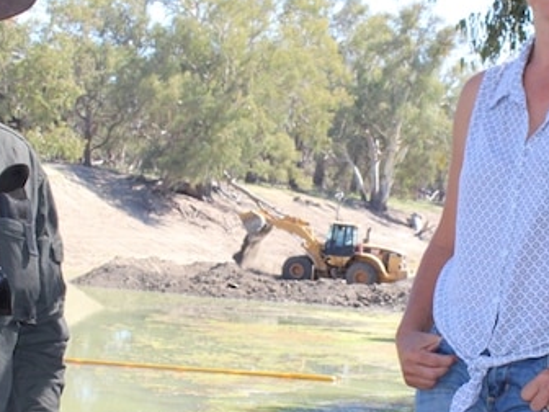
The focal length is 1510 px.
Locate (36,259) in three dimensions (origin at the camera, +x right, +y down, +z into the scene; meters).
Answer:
(-0.48, 0.11, 3.11)

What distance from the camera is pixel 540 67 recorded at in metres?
2.87

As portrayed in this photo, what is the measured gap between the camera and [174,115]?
51335mm

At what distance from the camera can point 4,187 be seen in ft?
10.2

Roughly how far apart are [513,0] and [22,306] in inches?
417

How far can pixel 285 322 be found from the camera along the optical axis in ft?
88.4

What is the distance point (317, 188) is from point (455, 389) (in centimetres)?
6878

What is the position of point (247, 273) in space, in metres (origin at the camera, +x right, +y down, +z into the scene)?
(-0.62, 1.57, 34.91)

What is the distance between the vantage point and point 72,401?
47.7 feet

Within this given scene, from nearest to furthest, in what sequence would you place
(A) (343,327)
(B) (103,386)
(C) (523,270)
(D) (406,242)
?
(C) (523,270)
(B) (103,386)
(A) (343,327)
(D) (406,242)

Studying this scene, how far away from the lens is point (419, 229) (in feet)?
208

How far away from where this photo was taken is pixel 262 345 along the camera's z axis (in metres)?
22.1

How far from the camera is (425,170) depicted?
73.6m

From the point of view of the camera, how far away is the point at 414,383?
2803 mm

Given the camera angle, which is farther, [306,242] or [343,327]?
[306,242]

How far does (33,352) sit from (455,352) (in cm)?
94

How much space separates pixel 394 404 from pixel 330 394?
38.5 inches

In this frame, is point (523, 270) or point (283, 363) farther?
point (283, 363)

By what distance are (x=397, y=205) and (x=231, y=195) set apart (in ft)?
71.0

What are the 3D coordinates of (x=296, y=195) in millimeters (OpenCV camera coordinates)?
(903, -428, 61373)

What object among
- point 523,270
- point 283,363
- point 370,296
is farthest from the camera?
point 370,296

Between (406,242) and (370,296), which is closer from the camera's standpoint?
(370,296)

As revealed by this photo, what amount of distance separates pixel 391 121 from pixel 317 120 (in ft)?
28.5
